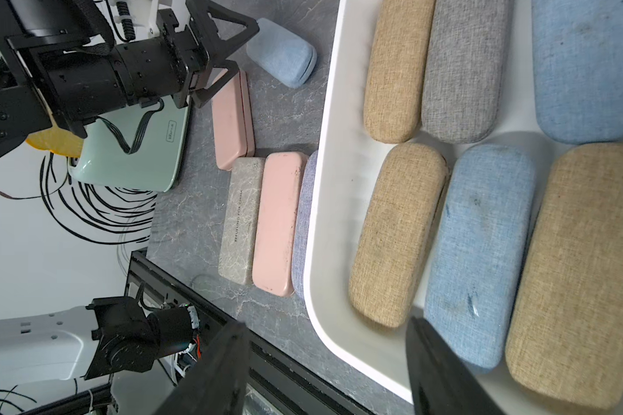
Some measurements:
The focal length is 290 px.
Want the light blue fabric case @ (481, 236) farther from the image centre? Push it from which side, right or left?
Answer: left
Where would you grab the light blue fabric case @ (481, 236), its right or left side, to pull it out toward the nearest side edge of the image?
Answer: right
